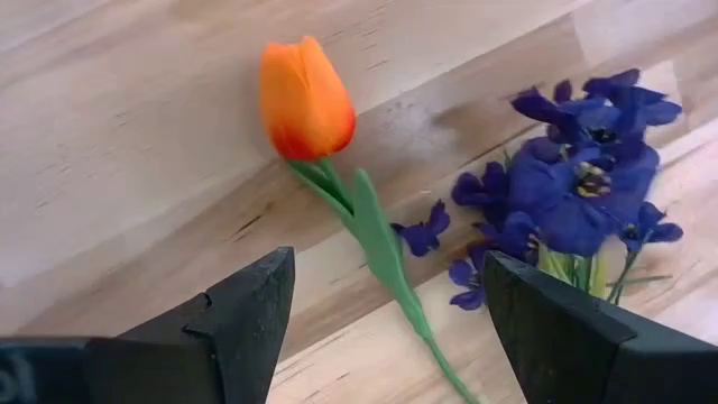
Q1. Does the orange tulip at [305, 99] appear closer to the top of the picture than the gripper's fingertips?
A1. Yes.

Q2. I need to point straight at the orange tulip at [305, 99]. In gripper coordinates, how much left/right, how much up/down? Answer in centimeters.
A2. Move 2.9 cm to the left and 4.7 cm up.

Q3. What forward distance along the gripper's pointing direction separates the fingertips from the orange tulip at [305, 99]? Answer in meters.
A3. About 0.033 m along the axis.

